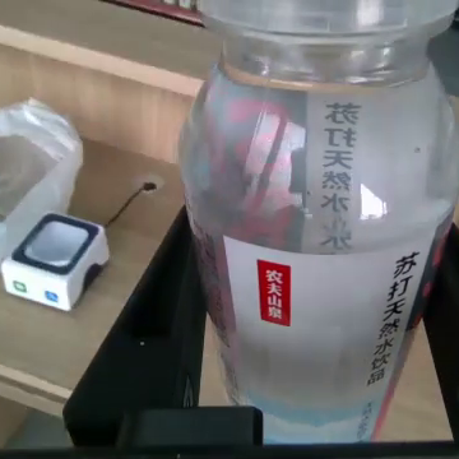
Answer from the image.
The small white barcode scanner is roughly 102 mm across.
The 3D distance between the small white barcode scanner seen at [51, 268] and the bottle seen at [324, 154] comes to 549 mm.
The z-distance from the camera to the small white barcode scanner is 534 mm.
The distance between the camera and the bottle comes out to 70 mm.
